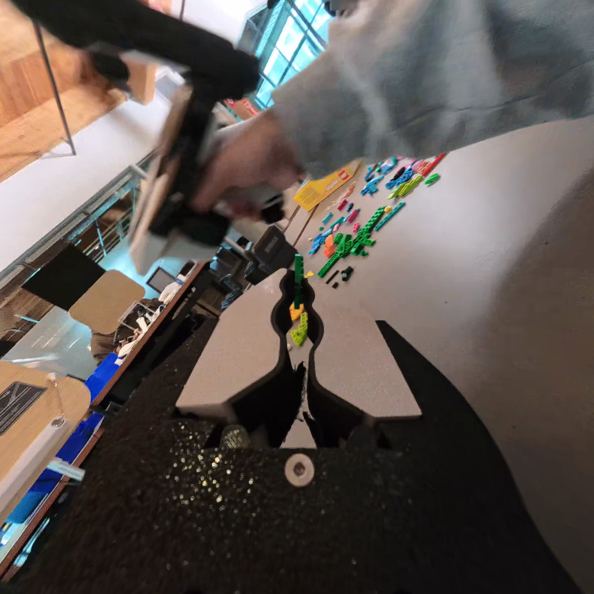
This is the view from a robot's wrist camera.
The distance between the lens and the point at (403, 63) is 13.0 centimetres.
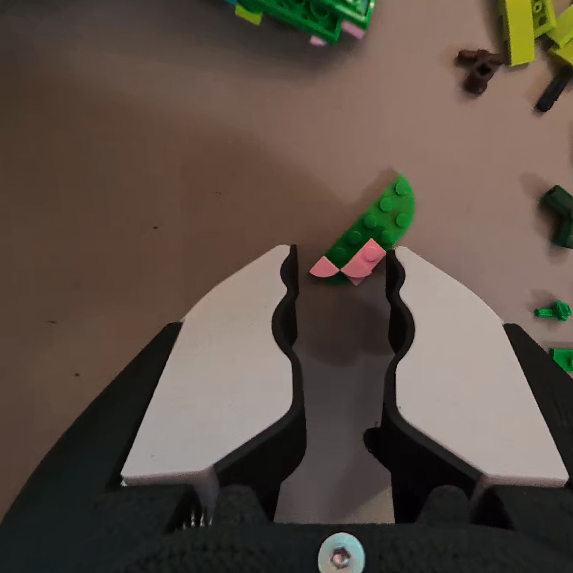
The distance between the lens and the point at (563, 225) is 12.8 centimetres.
